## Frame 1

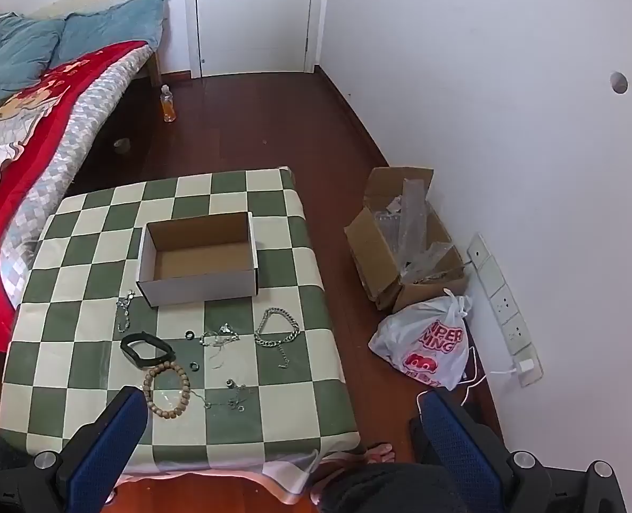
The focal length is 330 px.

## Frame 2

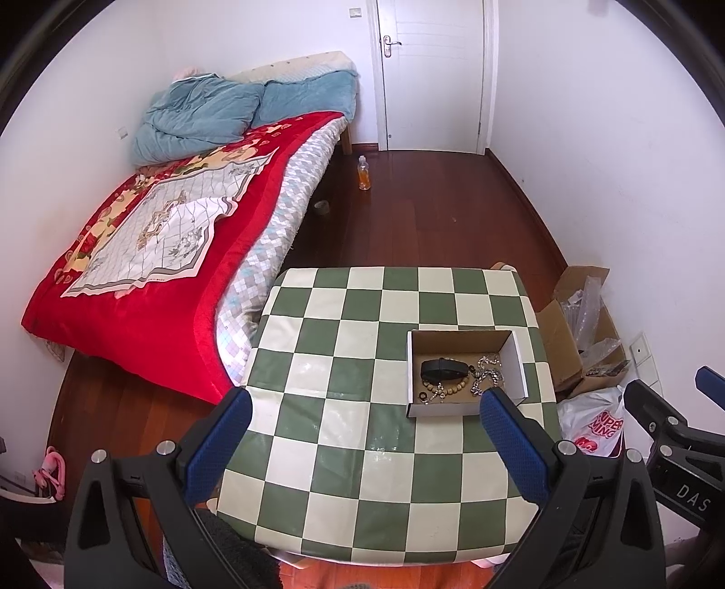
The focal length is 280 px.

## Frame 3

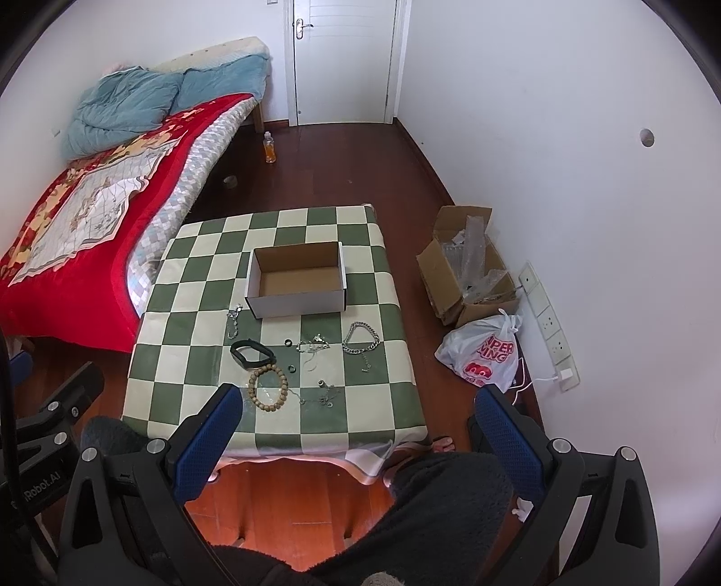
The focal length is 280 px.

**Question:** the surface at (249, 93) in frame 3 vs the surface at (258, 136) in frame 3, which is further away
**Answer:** The surface at (258, 136) in frame 3 lies farther out.

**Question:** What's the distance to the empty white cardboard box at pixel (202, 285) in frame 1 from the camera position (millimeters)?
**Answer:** I'd say 466 millimetres.

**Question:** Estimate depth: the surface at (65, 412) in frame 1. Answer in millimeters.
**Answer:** About 340 millimetres.

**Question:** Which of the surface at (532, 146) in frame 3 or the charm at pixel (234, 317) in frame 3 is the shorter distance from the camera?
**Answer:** the charm at pixel (234, 317) in frame 3

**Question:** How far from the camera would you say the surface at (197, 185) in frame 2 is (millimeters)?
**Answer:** 1016 millimetres from the camera.

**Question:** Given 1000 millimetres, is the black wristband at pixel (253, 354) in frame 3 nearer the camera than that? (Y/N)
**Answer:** Y

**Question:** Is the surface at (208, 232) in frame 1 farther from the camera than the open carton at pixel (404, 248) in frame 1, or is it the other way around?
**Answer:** The open carton at pixel (404, 248) in frame 1.

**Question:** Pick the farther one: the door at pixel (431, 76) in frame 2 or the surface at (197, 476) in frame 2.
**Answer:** I'd go with the door at pixel (431, 76) in frame 2.

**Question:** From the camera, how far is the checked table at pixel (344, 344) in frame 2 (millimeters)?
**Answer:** The checked table at pixel (344, 344) in frame 2 sits about 513 millimetres away.

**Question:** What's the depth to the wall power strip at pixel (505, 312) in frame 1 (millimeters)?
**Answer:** Close to 792 millimetres.

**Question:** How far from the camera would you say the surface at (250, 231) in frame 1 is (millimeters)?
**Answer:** Close to 508 millimetres.

